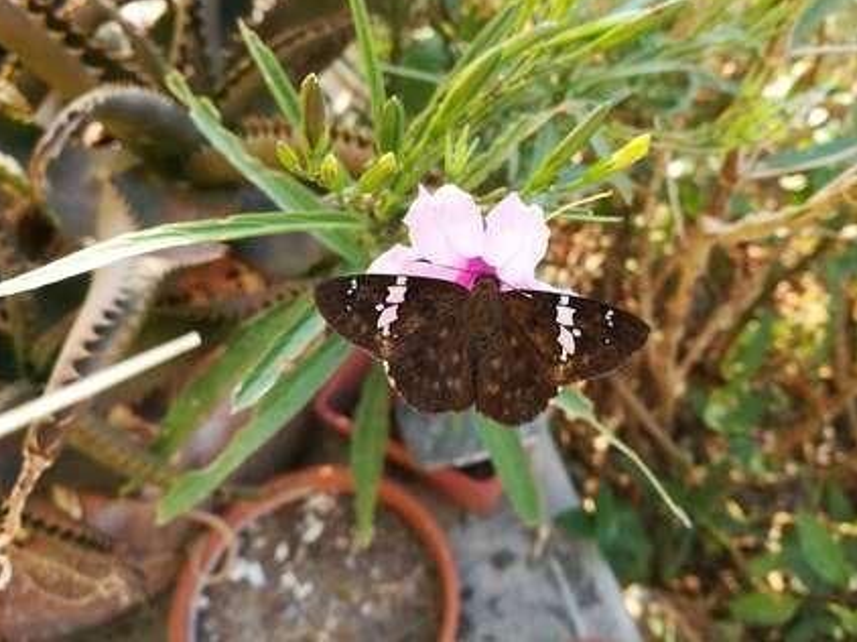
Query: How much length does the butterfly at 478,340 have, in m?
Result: 0.048 metres, roughly.
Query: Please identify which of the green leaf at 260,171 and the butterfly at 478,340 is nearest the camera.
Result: The butterfly, by the look of it.
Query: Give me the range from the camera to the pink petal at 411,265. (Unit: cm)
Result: Approximately 22.7 centimetres.
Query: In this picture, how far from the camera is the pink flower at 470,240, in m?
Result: About 0.220 metres.
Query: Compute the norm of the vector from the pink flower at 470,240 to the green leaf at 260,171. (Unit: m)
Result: That's roughly 0.060 metres.
